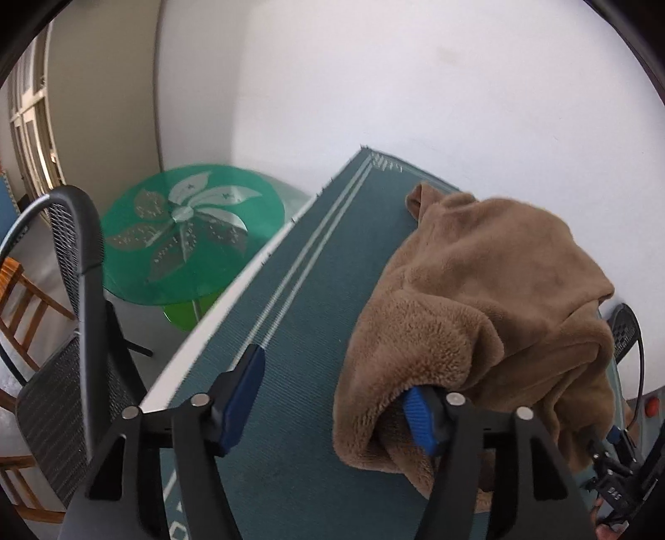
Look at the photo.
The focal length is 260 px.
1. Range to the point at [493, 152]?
That's 42.9 cm.
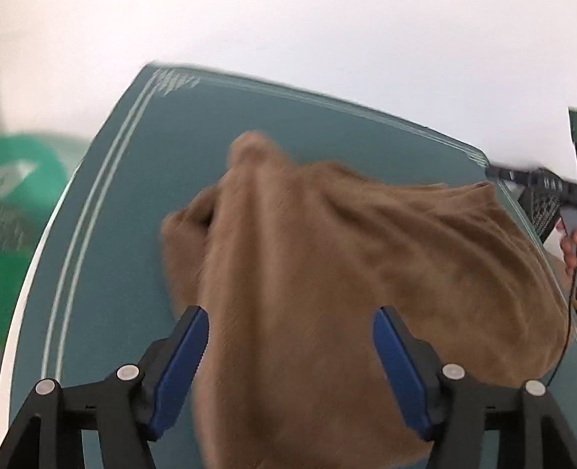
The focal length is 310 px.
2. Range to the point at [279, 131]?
That's 43.1 cm.
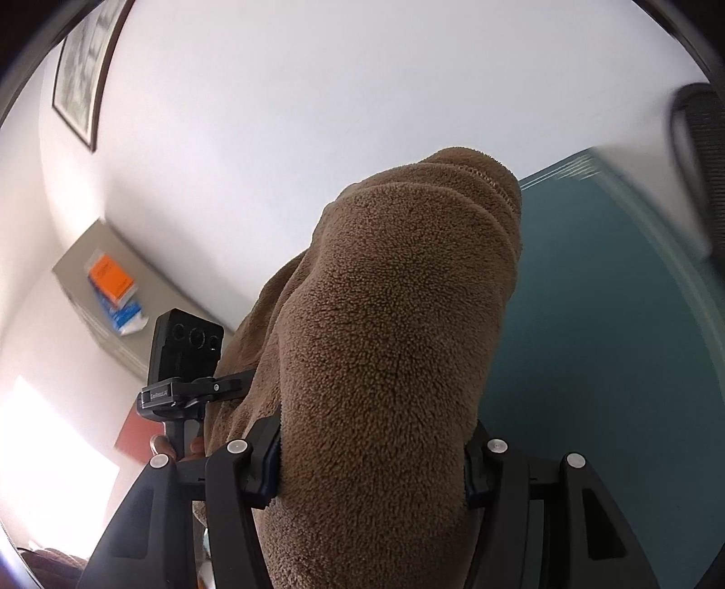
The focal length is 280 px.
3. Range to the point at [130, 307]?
That's 100.5 cm.
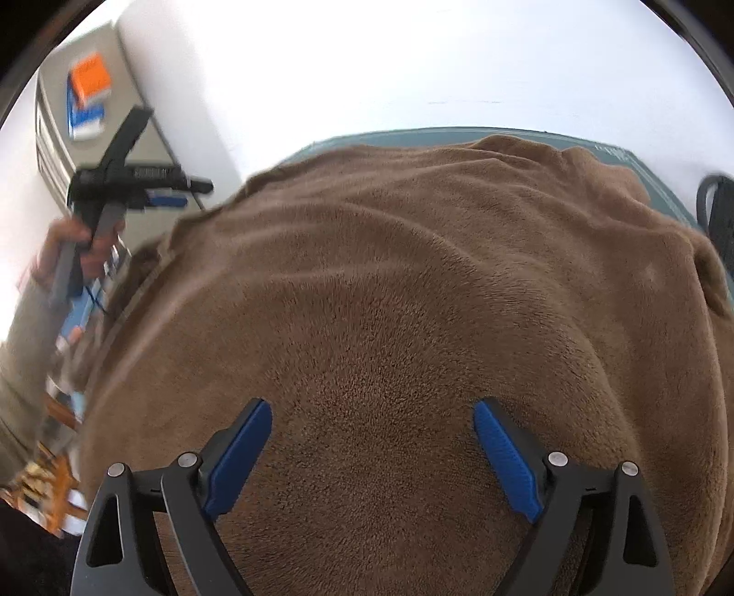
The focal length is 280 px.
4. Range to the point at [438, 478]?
That's 9.2 cm.
